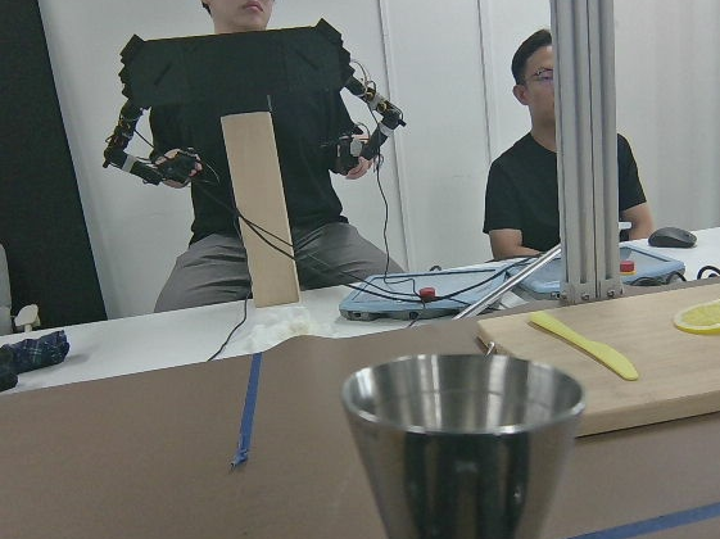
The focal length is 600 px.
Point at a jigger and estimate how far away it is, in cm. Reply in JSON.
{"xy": [463, 436], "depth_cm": 11.6}
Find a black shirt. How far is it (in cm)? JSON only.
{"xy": [522, 180], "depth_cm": 177.8}
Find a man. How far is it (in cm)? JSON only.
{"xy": [520, 227], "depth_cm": 178.3}
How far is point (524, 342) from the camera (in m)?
0.56
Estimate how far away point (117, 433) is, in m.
0.51
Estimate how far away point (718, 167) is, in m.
2.55
